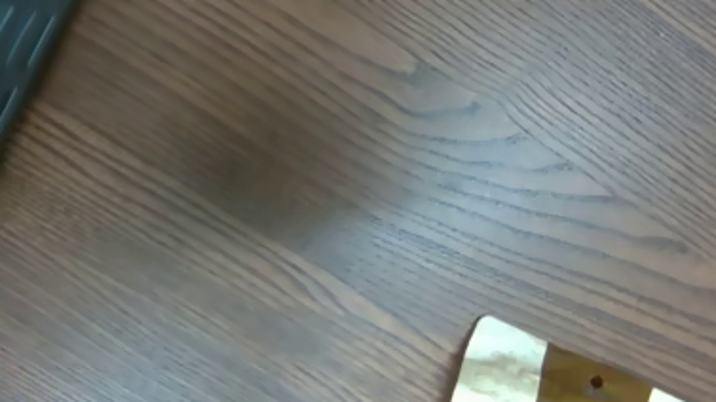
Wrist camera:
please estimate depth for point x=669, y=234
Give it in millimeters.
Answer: Its depth is about 345 mm.
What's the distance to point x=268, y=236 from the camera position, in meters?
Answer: About 0.339 m.
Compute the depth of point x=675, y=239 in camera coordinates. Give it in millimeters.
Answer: Depth: 345 mm.
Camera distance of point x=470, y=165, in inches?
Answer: About 13.2 in.
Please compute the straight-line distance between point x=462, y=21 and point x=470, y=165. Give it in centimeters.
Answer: Approximately 7.6 cm.
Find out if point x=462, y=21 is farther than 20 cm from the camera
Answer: Yep
